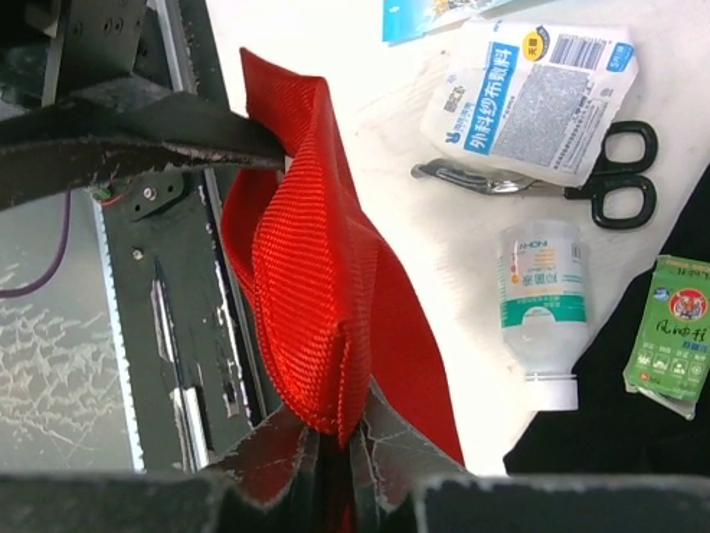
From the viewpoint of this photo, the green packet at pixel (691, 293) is 25.9 centimeters away.
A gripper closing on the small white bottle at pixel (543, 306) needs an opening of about 4.3 centimeters.
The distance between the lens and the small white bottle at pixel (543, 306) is 28.8 centimeters.
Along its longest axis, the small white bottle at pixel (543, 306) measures 9.9 centimeters.
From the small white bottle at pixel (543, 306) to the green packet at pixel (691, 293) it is 6.6 centimeters.
